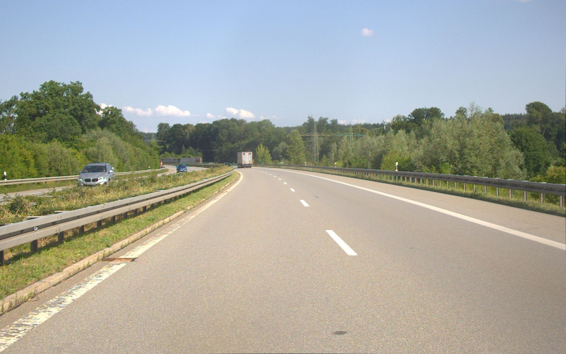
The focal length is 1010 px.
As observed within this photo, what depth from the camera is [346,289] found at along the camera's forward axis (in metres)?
12.0

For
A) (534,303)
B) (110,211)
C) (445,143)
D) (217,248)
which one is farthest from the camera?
(445,143)

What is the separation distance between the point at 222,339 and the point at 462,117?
2772 inches

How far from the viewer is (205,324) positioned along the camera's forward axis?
9.55m

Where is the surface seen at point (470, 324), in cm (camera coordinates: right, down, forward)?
(178, 141, 949)

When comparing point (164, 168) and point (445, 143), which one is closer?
point (164, 168)

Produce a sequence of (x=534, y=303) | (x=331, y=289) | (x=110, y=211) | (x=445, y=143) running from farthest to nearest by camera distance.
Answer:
(x=445, y=143), (x=110, y=211), (x=331, y=289), (x=534, y=303)

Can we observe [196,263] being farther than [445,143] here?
No

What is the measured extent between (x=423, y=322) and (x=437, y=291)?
7.59 ft

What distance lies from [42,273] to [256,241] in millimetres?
7155

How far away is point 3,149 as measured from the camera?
2732 inches

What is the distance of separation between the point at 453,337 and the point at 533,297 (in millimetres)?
2859

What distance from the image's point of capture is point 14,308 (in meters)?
10.3

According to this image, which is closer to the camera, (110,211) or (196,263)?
(196,263)

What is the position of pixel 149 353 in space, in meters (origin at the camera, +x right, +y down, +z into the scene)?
(-1.06, 1.45, 8.18)

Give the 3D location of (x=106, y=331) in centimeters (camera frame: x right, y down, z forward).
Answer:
(-158, 142, 913)

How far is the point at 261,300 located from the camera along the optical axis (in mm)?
11233

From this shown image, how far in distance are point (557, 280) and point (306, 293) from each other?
336cm

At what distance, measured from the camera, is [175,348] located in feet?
27.2

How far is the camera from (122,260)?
626 inches

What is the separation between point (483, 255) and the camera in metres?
16.1

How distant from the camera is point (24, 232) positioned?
1307 cm

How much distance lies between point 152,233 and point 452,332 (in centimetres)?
1304
